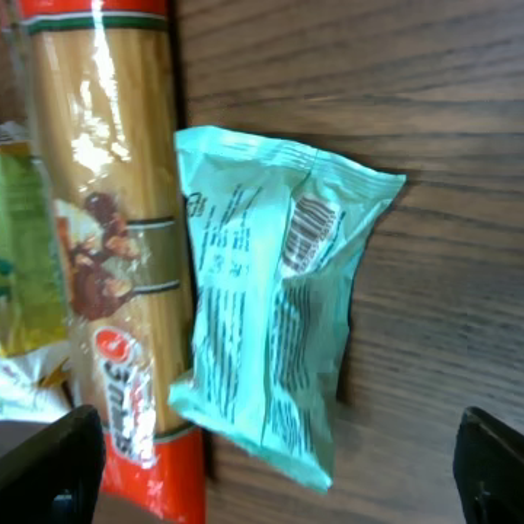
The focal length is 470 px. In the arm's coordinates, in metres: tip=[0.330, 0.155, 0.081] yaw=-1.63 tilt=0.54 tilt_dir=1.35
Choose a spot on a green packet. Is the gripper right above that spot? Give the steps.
Green packet: at (286, 201)
Going straight down, the gripper lands at: (407, 283)
Error right in the image ≈ -0.036 m
Error up in the image ≈ 0.030 m
Image right, in the arm's axes = (cos(yaw), sin(yaw)) = (cos(-1.63), sin(-1.63)) = (-0.059, -0.998)
Image up, in the arm's axes = (-sin(yaw), cos(yaw)) = (0.998, -0.059)
Move = error right × image right + error up × image up = -0.036 × (-0.059, -0.998) + 0.030 × (0.998, -0.059) = (0.032, 0.034) m
New position = tip + move = (0.330, 0.155) + (0.032, 0.034) = (0.362, 0.189) m
Length of the move = √(0.032² + 0.034²) = 0.047 m
Lined up (within 0.02 m)? 0.047 ≥ 0.02, so no
